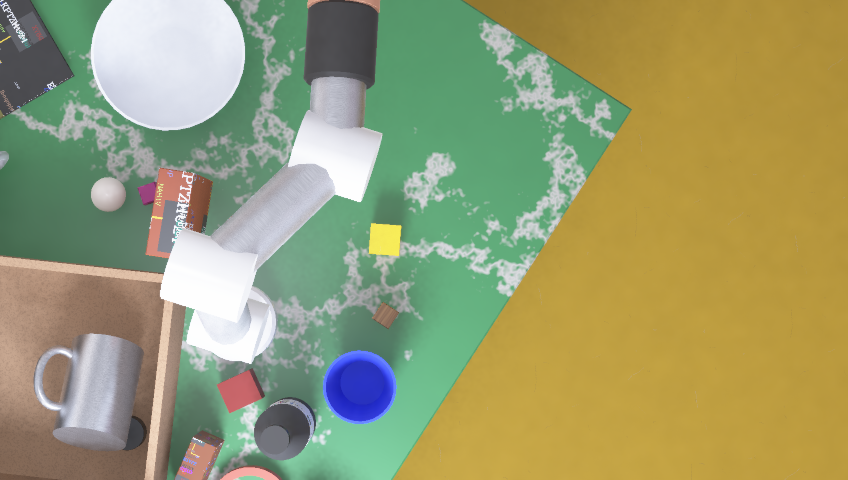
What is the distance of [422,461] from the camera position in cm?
282.5

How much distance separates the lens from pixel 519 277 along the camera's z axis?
2.205 m

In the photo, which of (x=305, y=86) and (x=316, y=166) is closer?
(x=316, y=166)

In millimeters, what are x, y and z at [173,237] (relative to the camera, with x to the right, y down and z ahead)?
(-267, -3, 2024)

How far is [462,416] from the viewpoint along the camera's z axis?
282.6cm

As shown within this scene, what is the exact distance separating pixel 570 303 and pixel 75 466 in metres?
0.902

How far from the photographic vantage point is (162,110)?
219.3 cm

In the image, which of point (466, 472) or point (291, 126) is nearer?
point (291, 126)

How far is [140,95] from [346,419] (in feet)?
1.473

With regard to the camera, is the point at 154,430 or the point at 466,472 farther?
the point at 466,472

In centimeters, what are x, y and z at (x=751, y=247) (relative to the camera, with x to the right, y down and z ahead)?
(48.8, 1.1, 283.1)

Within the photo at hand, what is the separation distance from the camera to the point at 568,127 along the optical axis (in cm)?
220.9

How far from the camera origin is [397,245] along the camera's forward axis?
85.49 inches

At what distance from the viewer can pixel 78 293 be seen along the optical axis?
2202 millimetres

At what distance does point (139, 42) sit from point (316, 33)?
485 mm

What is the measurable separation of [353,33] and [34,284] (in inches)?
24.64

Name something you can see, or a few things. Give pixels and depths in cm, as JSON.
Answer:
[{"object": "block", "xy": [385, 239], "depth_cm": 217.2}, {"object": "bottle", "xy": [285, 428], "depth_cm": 198.4}]

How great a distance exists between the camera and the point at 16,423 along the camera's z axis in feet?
7.213
